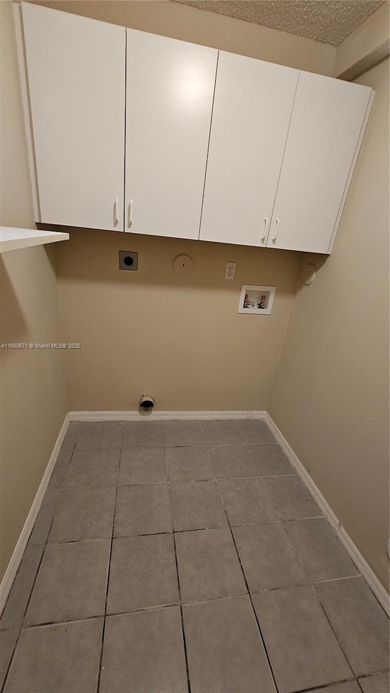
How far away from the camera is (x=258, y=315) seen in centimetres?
197

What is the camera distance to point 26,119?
1118 millimetres

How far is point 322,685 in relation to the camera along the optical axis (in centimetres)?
94

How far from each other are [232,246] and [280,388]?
1186 millimetres

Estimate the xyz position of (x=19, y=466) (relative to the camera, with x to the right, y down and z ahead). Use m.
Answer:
(-0.80, 0.55, 1.17)

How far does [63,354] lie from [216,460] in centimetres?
132

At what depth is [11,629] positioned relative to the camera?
971mm

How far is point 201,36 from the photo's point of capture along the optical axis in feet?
4.34

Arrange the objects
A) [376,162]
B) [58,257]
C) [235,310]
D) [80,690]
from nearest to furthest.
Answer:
[80,690] → [376,162] → [58,257] → [235,310]

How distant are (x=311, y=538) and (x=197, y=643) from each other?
78cm

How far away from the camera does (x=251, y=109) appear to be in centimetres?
125

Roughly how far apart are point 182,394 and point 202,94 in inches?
72.2

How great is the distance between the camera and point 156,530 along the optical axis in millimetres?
1357

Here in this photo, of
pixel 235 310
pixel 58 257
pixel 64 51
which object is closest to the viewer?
pixel 64 51

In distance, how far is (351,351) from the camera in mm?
1423

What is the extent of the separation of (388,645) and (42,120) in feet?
8.77

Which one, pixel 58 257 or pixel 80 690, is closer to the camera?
pixel 80 690

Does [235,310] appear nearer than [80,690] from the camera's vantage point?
No

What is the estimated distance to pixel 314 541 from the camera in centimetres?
141

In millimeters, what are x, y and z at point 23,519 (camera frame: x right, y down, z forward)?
(-817, 826, 1223)

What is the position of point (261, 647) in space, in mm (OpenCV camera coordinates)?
(263, 1186, 1010)

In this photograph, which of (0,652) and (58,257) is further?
(58,257)

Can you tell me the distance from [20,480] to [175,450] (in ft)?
3.18
